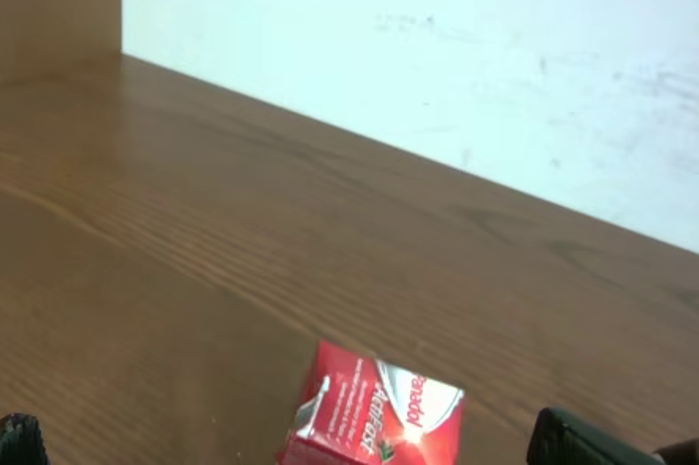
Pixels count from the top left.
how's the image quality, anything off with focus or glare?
It's a bit soft and low-res, with a bright glare spot on the shiny packaging.
Sideways, where's the red box at (374, 435) compared to the fingertips? A rough figure will do.
right 0.05 meters
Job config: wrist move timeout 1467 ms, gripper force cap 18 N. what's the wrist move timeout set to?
The wrist move timeout is 1467 ms.
Would the gripper still be short of the red box at (374, 435) after advancing 0.074 meters in the direction it points? True or false?
true
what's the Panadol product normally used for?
relieving pain and fever
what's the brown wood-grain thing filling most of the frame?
a wooden surface, likely a tabletop
